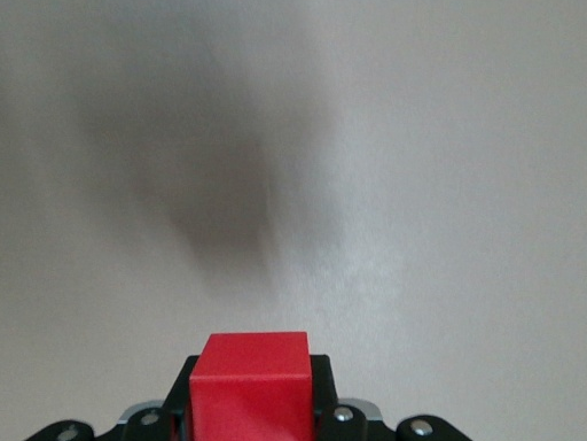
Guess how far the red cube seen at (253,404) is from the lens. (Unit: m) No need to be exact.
approx. 0.12 m
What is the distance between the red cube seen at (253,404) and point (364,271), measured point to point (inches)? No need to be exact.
approx. 5 in
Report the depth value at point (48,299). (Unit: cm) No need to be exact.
approx. 24 cm
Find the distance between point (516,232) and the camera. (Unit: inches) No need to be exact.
approx. 9 in
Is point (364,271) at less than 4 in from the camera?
nope
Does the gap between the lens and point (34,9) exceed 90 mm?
yep
